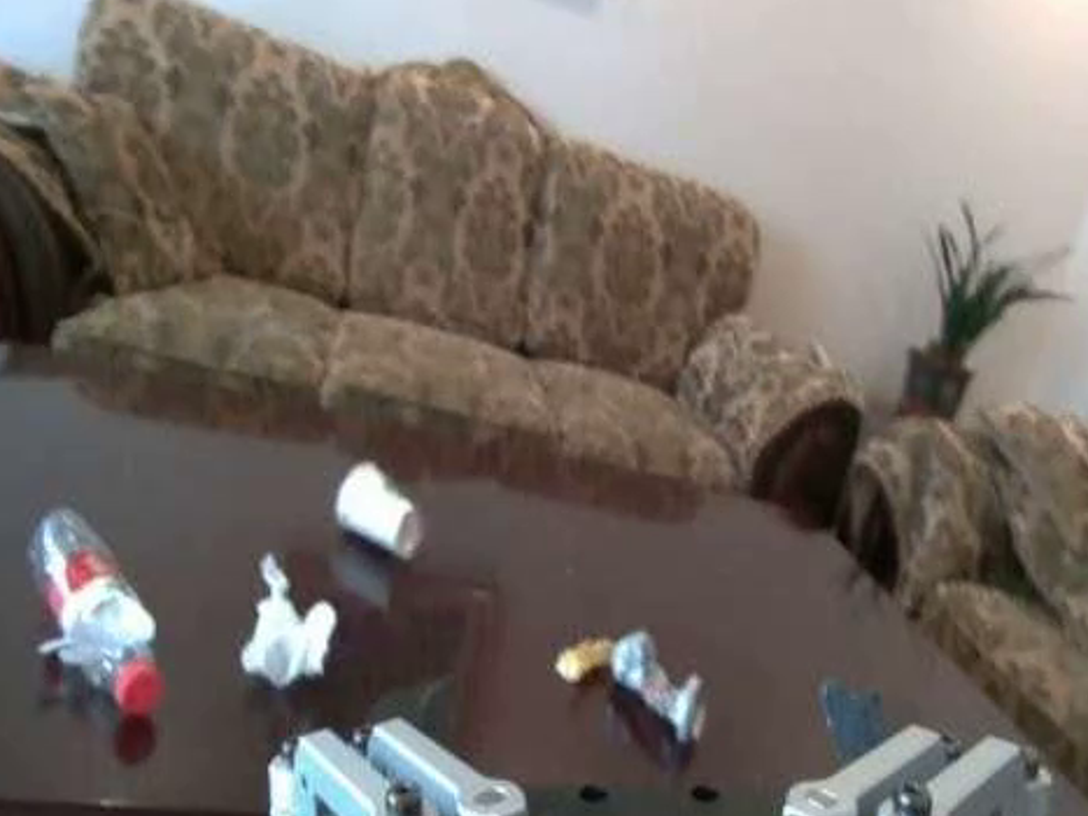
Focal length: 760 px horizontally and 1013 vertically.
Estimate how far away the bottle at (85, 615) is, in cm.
69.8
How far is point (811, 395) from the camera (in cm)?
204.1
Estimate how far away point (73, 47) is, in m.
2.27
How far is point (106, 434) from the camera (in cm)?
106.6
